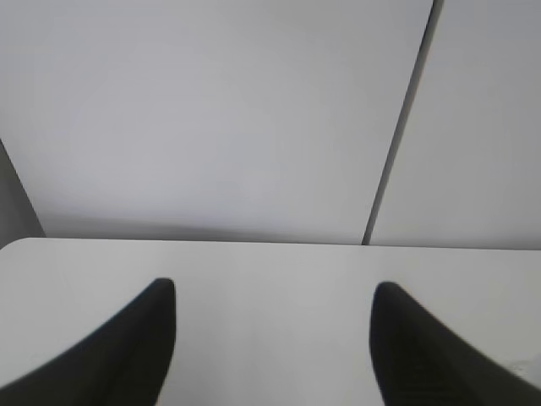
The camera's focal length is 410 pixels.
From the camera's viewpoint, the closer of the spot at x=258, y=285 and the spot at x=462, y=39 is the spot at x=462, y=39.
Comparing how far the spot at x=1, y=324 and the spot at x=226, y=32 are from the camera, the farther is the spot at x=1, y=324.
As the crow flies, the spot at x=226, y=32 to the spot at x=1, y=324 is thirteen inches.
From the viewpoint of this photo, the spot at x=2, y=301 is sixteen inches away.
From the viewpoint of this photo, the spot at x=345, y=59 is thirteen inches away.
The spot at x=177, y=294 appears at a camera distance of seventeen inches.
